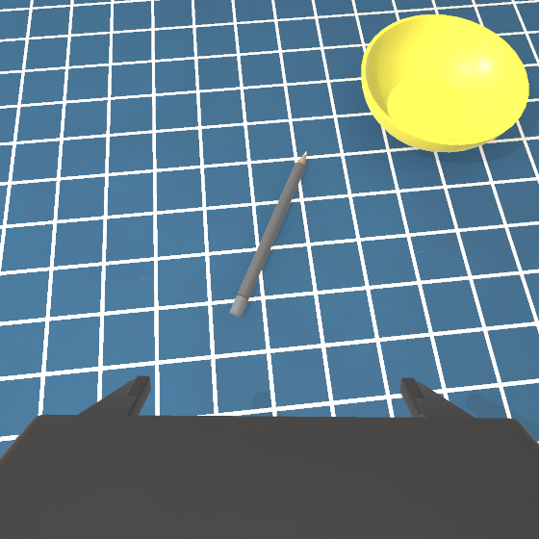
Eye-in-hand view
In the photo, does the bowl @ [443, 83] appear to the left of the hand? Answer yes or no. no
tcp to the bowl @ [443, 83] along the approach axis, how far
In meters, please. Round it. Approximately 0.23 m.
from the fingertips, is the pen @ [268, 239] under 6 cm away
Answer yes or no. no
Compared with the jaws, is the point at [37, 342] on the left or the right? Going by the photo, left.
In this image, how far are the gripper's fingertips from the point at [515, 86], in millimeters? That's about 298 mm.
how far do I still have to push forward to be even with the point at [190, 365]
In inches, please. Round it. Roughly 4 in ahead of the tips.
